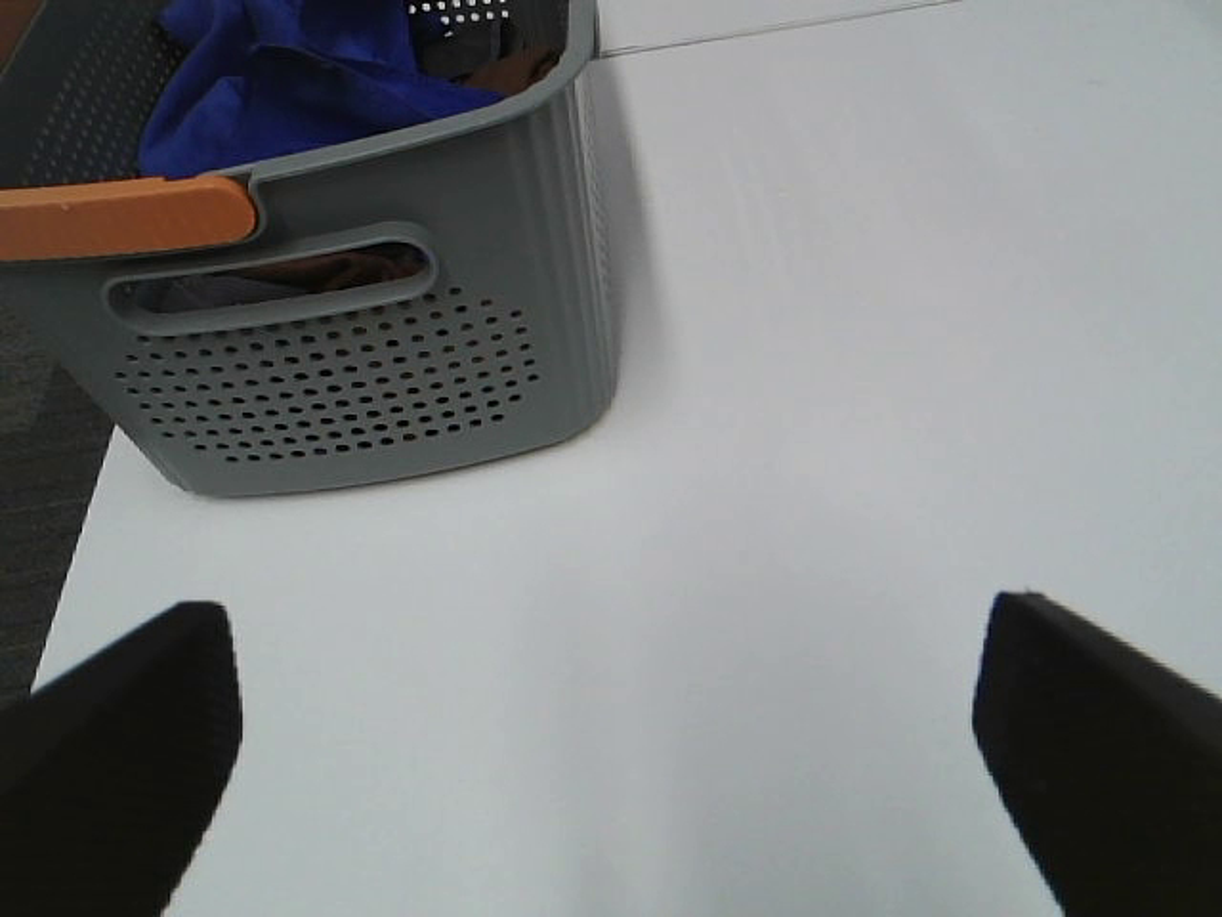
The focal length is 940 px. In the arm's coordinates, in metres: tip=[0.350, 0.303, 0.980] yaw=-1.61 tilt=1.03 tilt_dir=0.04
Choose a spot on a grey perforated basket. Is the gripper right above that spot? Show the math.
Grey perforated basket: pixel (384, 383)
Going straight down, the gripper lands: below the picture
Offset right in the picture ≈ -0.112 m
Offset up in the picture ≈ 0.207 m
Picture right, in the arm's axes = (cos(yaw), sin(yaw)) = (cos(-1.61), sin(-1.61)) = (-0.039, -0.999)
Picture up, in the arm's axes = (-sin(yaw), cos(yaw)) = (0.999, -0.039)
Move = offset right × picture right + offset up × picture up = -0.112 × (-0.039, -0.999) + 0.207 × (0.999, -0.039) = (0.211, 0.104) m
Target = tip + move = (0.350, 0.303) + (0.211, 0.104) = (0.561, 0.407) m
Distance to move = √(0.211² + 0.104²) = 0.235 m
Lined up (within 0.02 m)? 0.235 ≥ 0.02, so no
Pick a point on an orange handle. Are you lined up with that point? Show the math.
Orange handle: pixel (125, 214)
Going straight down, the gripper lands: below the picture
Offset right in the picture ≈ -0.165 m
Offset up in the picture ≈ 0.192 m
Picture right, in the arm's axes = (cos(yaw), sin(yaw)) = (cos(-1.61), sin(-1.61)) = (-0.039, -0.999)
Picture up, in the arm's axes = (-sin(yaw), cos(yaw)) = (0.999, -0.039)
Move = offset right × picture right + offset up × picture up = -0.165 × (-0.039, -0.999) + 0.192 × (0.999, -0.039) = (0.198, 0.157) m
Target = tip + move = (0.350, 0.303) + (0.198, 0.157) = (0.548, 0.460) m
Distance to move = √(0.198² + 0.157²) = 0.253 m
Lined up (within 0.02 m)? 0.253 ≥ 0.02, so no
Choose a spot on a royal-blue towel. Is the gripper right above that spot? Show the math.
Royal-blue towel: pixel (289, 86)
Going straight down, the gripper lands: below the picture
Offset right in the picture ≈ -0.180 m
Offset up in the picture ≈ 0.385 m
Picture right, in the arm's axes = (cos(yaw), sin(yaw)) = (cos(-1.61), sin(-1.61)) = (-0.039, -0.999)
Picture up, in the arm's axes = (-sin(yaw), cos(yaw)) = (0.999, -0.039)
Move = offset right × picture right + offset up × picture up = -0.180 × (-0.039, -0.999) + 0.385 × (0.999, -0.039) = (0.392, 0.165) m
Target = tip + move = (0.350, 0.303) + (0.392, 0.165) = (0.742, 0.468) m
Distance to move = √(0.392² + 0.165²) = 0.425 m
Lined up (within 0.02 m)? 0.425 ≥ 0.02, so no
